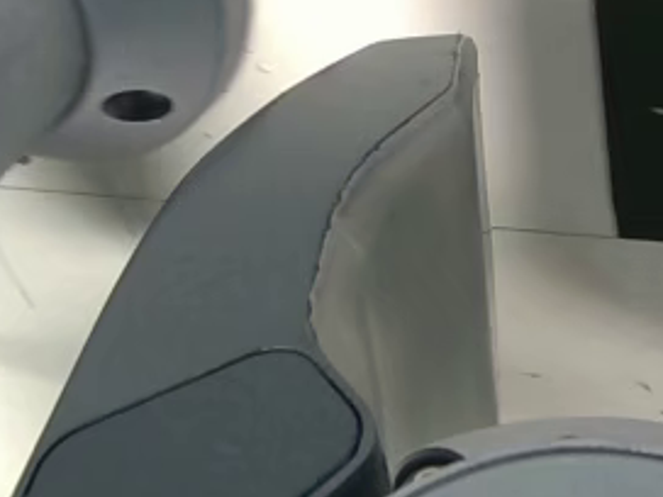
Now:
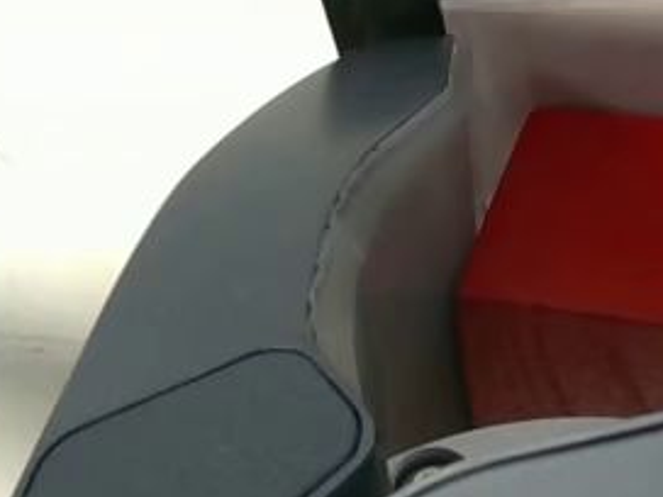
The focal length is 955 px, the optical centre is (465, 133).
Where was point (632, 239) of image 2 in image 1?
out of view
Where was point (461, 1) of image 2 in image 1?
out of view
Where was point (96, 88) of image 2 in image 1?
out of view
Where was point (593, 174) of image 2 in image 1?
out of view
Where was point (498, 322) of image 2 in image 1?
out of view
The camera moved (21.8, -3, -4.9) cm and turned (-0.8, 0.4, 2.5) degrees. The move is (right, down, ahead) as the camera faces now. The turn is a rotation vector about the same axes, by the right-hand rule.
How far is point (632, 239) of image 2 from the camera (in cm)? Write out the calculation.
Match in image 1: out of view, so can't triangulate
Estimated depth ≈ 11.6 cm
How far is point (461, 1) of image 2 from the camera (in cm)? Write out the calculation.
Match in image 1: out of view, so can't triangulate
Estimated depth ≈ 13.6 cm
